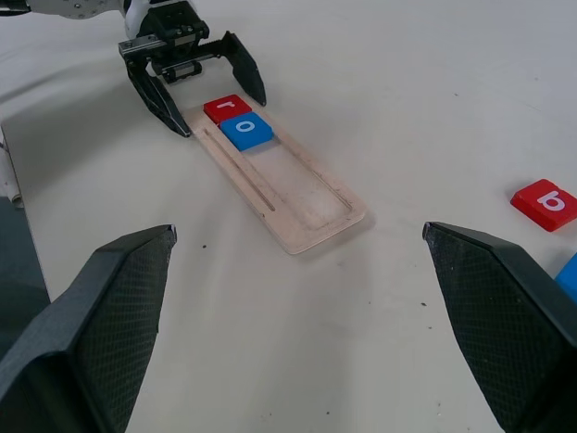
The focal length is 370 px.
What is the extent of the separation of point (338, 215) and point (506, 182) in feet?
0.429

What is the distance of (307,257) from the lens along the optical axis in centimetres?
22.6

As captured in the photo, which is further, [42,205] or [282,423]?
[42,205]

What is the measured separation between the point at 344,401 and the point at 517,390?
119mm

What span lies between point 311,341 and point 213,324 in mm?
54

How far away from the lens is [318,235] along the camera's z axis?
0.774ft

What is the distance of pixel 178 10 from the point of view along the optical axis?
308 mm

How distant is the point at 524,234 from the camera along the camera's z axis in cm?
23.6

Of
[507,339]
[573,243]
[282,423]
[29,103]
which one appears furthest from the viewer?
[29,103]

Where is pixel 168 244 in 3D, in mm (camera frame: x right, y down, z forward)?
(-33, 8, 100)

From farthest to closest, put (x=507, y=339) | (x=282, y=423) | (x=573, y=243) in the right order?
(x=573, y=243) → (x=282, y=423) → (x=507, y=339)

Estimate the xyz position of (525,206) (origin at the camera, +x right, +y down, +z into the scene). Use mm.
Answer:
(157, -7, 241)

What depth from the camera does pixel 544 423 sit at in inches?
2.43

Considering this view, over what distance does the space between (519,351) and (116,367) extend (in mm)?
72

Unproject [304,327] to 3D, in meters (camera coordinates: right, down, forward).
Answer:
(0.008, 0.059, 0.195)

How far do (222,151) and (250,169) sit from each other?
33 millimetres

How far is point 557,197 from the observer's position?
0.242m

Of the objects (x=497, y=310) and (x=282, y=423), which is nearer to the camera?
(x=497, y=310)

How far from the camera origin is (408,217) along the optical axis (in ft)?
0.798

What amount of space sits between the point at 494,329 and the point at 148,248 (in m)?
0.075

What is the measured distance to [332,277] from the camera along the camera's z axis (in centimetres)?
21.6

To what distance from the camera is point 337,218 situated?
0.243m
